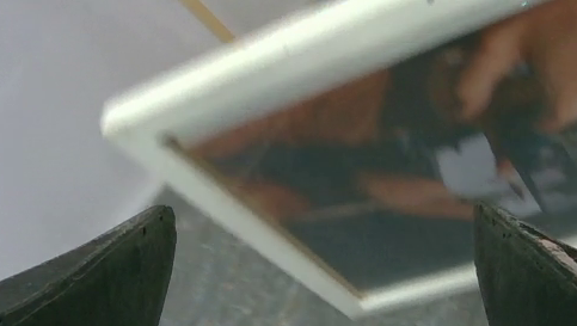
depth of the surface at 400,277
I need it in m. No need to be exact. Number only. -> 0.45
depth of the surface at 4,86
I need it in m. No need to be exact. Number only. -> 0.58
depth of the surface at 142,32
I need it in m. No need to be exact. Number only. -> 0.64
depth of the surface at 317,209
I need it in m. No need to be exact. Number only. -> 0.35
